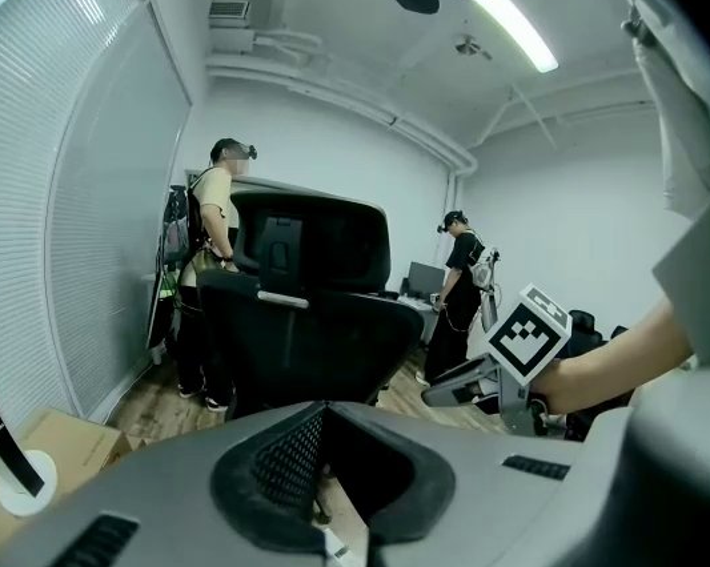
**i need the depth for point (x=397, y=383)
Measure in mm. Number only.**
1927

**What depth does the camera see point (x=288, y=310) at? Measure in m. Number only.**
0.371

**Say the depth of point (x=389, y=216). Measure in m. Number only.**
2.590

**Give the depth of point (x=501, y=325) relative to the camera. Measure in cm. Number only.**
17.8

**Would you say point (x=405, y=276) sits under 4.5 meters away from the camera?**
Yes.

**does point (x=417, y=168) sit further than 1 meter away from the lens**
Yes.

